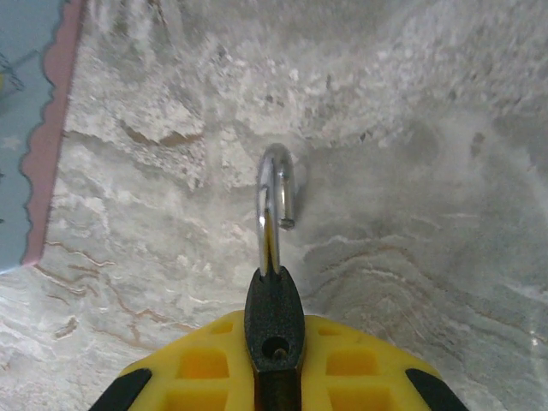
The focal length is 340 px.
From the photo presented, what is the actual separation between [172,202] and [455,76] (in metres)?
0.097

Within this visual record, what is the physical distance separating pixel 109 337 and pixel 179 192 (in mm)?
85

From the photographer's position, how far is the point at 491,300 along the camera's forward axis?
0.081 meters

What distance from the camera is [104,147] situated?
0.135m

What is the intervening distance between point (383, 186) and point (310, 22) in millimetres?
49

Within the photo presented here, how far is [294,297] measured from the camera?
0.081 meters

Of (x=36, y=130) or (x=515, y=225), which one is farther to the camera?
(x=36, y=130)

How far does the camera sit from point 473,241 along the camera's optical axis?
8.1 cm

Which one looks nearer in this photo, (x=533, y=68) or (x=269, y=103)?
(x=533, y=68)

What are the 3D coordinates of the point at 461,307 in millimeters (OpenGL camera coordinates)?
(47, -26, -84)

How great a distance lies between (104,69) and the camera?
129mm

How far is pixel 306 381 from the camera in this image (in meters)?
0.063

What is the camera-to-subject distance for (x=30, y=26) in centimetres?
12.3

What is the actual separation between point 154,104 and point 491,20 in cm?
10.3

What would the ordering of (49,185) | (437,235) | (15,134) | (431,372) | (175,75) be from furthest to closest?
(49,185)
(15,134)
(175,75)
(437,235)
(431,372)

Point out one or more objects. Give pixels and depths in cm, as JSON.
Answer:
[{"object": "small black padlock", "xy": [274, 318], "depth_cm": 7.5}]

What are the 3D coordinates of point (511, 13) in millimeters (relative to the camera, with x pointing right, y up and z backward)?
(51, 41, -71)

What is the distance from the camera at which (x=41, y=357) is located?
0.186 m
